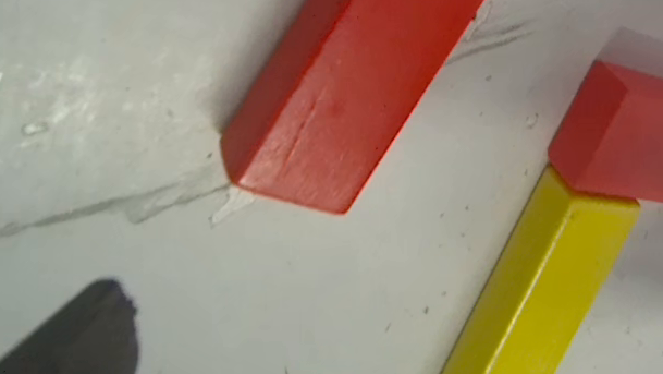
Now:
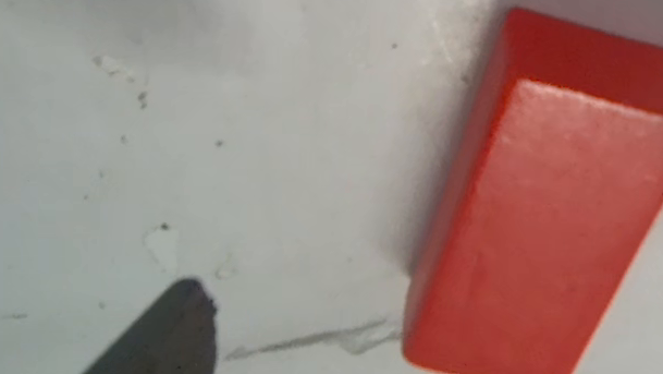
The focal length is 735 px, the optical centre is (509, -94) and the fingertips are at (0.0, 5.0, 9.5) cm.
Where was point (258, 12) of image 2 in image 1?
out of view
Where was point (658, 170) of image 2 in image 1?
[453, 28]
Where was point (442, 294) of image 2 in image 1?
[280, 127]
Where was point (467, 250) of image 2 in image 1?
[311, 86]
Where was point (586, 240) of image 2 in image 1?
[402, 71]
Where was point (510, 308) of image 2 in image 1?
[332, 132]
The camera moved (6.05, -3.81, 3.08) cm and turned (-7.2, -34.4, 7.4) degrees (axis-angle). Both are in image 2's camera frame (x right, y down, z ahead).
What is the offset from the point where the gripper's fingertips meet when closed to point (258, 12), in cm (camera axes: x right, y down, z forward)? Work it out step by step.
In image 1: out of view, so can't triangulate
Depth ≈ 10.9 cm
Right of the camera = (x - centre x) · depth / focal length = (258 - 509) · 10.9 / 735 = -3.7 cm
Down from the camera = (y - centre y) · depth / focal length = (12 - (-94)) · 10.9 / 735 = 1.6 cm
Offset = (right, down, depth) - fingertips = (-3.7, 1.6, 10.9) - (0.0, 5.0, 9.5) = (-3.7, -3.4, 1.4) cm
Between the fingers? no
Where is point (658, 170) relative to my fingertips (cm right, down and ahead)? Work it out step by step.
In image 1: (453, 28)
Lens distortion: small
With the camera's turn undone = (453, 28) rotated by (7.2, 34.4, -7.4) degrees = (944, -82)
Shift in x = 944 - 658 = 286 px
Pixels from centre = 944 - 509 = 435 px
Depth = (focal length · move right - pixels from centre · move ahead) / shift = (735 · 6.05 - 435 · 3.08) / 286 = (4446.75 - 1339.8) / 286 = 3106.95 / 286 = 10.9 cm
Right of the camera ≈ 2.2 cm
Down from the camera ≈ 3.7 cm
Offset = (right, down, depth) - fingertips = (2.2, 3.7, 10.9) - (0.0, 5.0, 9.5) = (2.2, -1.3, 1.4) cm
Between the fingers? no
